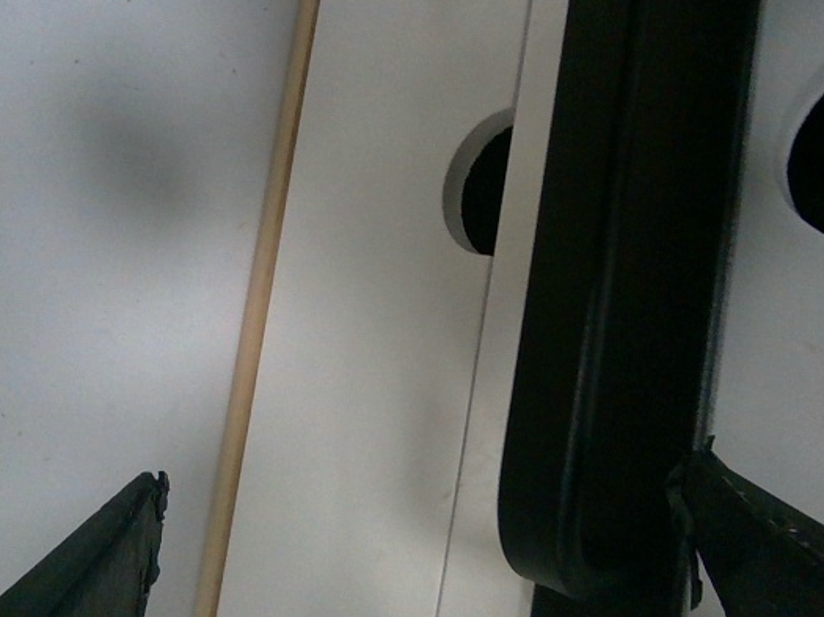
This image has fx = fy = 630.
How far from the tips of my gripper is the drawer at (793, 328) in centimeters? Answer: 7.5 cm
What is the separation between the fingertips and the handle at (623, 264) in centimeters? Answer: 5.1 cm
